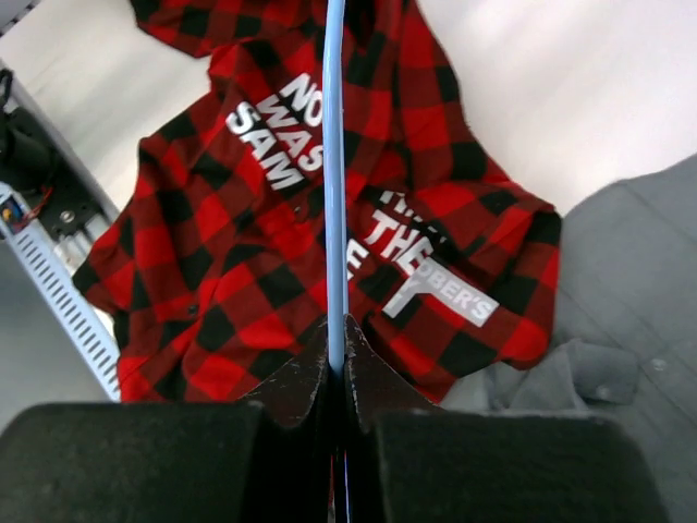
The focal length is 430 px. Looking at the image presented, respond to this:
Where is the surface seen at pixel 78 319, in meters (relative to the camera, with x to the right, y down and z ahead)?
(-0.310, 0.063, 0.486)

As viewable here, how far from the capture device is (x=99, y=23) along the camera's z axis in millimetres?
577

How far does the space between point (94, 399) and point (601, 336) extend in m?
0.524

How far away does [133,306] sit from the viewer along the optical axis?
0.438 meters

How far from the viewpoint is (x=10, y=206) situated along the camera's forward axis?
535 millimetres

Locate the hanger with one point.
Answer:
(333, 163)

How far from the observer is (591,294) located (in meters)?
0.398

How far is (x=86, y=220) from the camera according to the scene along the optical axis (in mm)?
508

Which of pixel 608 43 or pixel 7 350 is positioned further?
pixel 7 350

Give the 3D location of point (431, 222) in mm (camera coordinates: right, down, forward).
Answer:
(76, -39, 391)

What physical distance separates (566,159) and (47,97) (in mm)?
652

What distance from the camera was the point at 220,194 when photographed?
18.47 inches

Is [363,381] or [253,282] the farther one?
[253,282]

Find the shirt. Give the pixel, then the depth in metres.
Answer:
[251,251], 0.435 metres

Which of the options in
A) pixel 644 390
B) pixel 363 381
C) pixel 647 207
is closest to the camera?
pixel 363 381

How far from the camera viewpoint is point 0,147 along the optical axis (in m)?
0.455

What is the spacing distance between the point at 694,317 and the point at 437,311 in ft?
0.764

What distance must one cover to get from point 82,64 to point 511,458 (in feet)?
2.332

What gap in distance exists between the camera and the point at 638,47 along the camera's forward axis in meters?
0.442
